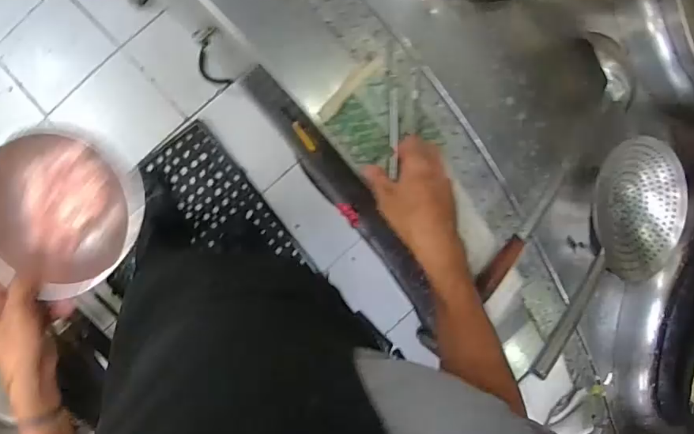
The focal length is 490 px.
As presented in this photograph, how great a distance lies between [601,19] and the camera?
2.633 ft

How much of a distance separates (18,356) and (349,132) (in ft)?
1.46

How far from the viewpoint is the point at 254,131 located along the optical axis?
4.429 ft

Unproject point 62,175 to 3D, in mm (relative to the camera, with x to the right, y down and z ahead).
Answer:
(-277, -45, 421)

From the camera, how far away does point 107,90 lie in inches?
48.18

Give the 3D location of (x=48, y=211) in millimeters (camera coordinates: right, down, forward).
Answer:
(-296, -9, 422)

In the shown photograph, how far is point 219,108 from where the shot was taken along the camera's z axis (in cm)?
131.7

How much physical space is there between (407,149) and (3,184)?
0.43m

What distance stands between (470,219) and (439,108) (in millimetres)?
169

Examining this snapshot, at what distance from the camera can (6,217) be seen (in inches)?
16.51

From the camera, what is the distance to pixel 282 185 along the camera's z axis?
4.605 ft

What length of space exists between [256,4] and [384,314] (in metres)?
1.11

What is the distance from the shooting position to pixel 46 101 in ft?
3.84

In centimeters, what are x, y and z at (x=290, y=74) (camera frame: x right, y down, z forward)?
(-6.4, -17.9, 59.5)

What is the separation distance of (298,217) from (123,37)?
0.73 meters

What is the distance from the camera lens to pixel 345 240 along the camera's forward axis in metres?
1.48

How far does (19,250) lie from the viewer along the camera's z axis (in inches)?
17.03
